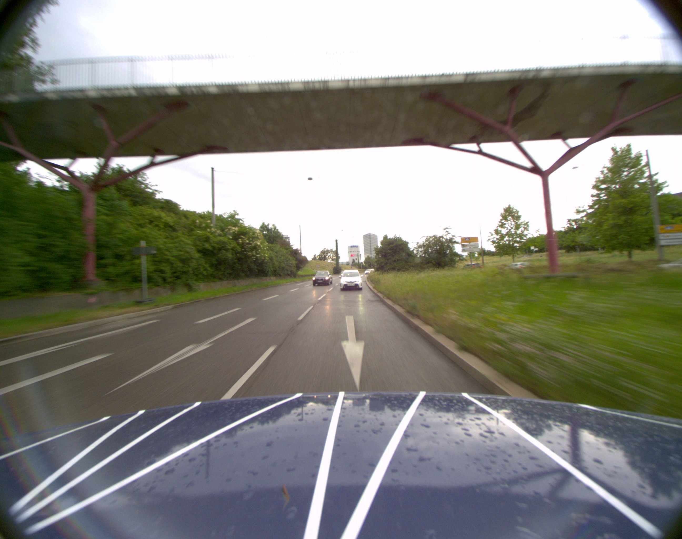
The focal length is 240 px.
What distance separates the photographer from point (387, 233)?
66.7m

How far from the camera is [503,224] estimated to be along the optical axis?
45089 mm

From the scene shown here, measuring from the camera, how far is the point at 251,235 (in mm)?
21242

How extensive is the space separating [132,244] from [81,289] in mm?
3481

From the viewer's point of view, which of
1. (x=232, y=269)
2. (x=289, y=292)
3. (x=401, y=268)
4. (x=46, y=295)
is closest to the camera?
(x=46, y=295)

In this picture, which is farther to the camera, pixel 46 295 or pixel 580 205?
pixel 580 205

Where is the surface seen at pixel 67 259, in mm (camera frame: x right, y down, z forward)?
(-11102, -507, 9667)

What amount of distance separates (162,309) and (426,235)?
25.9m

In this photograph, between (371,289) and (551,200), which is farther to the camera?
(371,289)

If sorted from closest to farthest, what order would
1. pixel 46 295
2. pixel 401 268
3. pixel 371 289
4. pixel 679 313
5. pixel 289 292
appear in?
pixel 679 313 < pixel 46 295 < pixel 371 289 < pixel 289 292 < pixel 401 268

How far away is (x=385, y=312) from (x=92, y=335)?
9240 mm

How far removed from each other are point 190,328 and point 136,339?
1.37 meters

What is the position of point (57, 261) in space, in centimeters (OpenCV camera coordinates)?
(-1153, -42, 968)

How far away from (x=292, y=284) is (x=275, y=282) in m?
2.46

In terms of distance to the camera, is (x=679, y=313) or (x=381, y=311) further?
(x=381, y=311)

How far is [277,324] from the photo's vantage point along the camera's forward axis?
25.3 ft

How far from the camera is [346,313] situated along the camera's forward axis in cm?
932

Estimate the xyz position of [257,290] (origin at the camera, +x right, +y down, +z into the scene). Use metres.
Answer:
(-7.44, 1.58, 20.90)

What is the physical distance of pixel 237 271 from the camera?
21854mm

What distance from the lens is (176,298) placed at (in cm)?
1288

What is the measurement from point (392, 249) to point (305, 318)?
67.3ft

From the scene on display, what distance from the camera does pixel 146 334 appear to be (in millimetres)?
6939

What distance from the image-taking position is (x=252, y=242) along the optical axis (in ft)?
68.6
